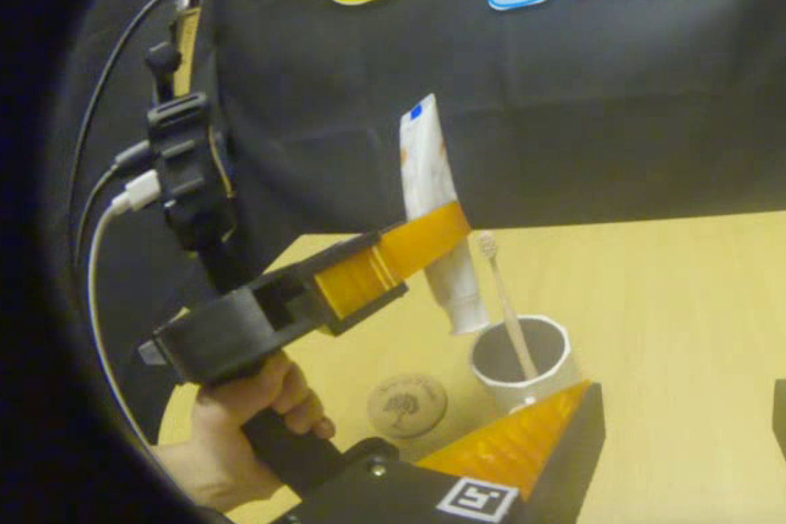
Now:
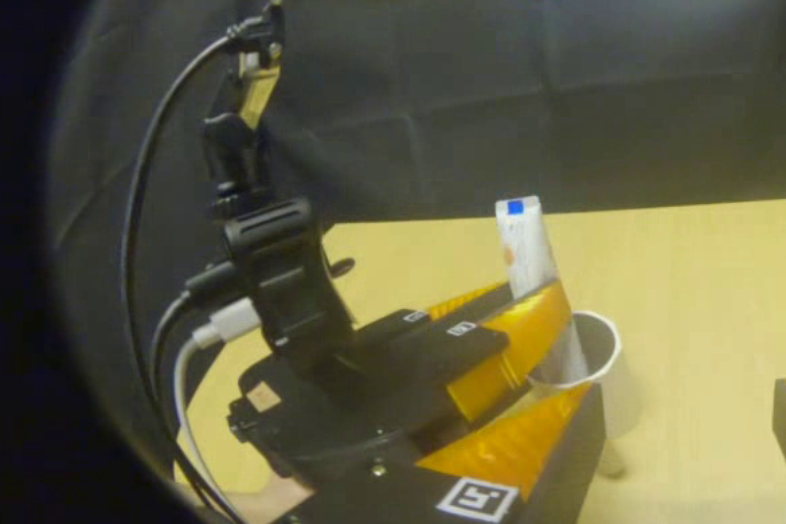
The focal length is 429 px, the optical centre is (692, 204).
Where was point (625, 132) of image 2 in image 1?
[581, 148]
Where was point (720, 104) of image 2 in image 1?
[674, 121]
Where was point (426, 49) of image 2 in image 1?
[391, 63]
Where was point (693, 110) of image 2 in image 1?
[648, 127]
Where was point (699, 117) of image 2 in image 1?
[653, 134]
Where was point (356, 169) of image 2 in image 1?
[321, 182]
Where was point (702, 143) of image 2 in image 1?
[656, 159]
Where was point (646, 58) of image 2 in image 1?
[603, 75]
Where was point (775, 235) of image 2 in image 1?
[727, 250]
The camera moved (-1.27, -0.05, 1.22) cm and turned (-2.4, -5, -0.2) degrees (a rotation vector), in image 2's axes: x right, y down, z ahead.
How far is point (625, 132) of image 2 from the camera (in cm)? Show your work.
Match in image 1: (581, 148)
Lens distortion: too large to triangulate
Estimated depth ≈ 64.3 cm
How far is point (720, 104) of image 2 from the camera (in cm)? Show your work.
Match in image 1: (674, 121)
Lens distortion: too large to triangulate
Estimated depth ≈ 61.2 cm
